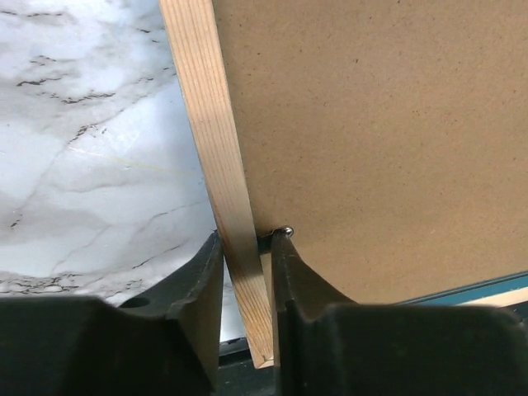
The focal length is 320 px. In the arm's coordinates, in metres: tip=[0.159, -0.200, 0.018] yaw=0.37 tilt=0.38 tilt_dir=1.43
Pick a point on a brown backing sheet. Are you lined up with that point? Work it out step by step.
Brown backing sheet: at (380, 110)
Where the gripper would land: (252, 242)
Offset right in the picture ≈ 0.054 m
Offset up in the picture ≈ 0.057 m
Picture right, in the arm's axes = (cos(yaw), sin(yaw)) = (cos(0.37), sin(0.37)) = (0.932, 0.362)
Picture up, in the arm's axes = (-sin(yaw), cos(yaw)) = (-0.362, 0.932)
Move = offset right × picture right + offset up × picture up = 0.054 × (0.932, 0.362) + 0.057 × (-0.362, 0.932) = (0.030, 0.073) m
Goal = tip + move = (0.159, -0.200) + (0.030, 0.073) = (0.189, -0.127) m
Length of the move = √(0.030² + 0.073²) = 0.079 m
Lined up (within 0.02 m)? 0.079 ≥ 0.02, so no
